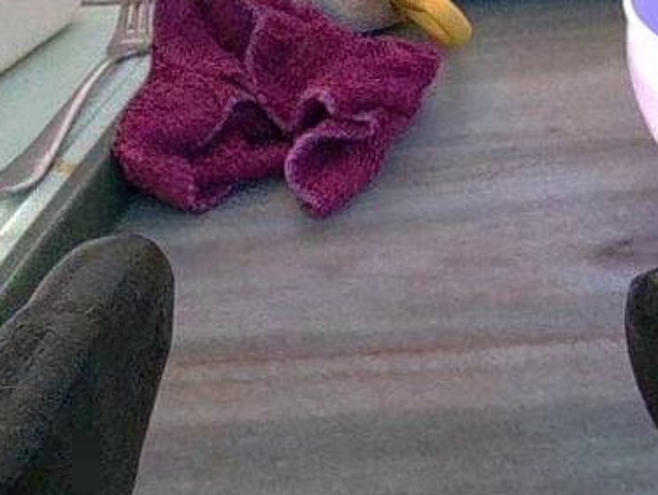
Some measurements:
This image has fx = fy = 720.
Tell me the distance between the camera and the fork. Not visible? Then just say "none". 0.262 m
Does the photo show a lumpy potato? No
